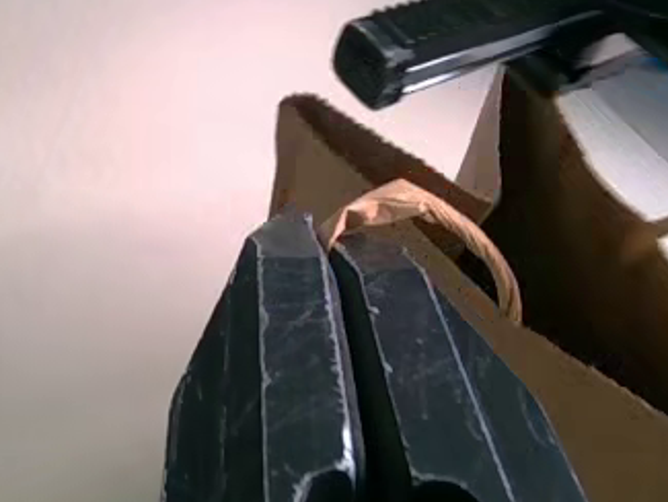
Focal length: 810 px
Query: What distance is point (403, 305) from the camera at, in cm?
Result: approximately 7.5 centimetres
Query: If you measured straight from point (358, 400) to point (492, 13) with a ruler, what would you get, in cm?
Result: approximately 8.1 centimetres
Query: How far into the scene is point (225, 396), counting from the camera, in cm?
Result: approximately 6.5 centimetres
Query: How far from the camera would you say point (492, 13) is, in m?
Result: approximately 0.128 metres
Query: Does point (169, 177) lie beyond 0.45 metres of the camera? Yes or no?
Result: no
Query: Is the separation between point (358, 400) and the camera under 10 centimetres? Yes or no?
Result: yes
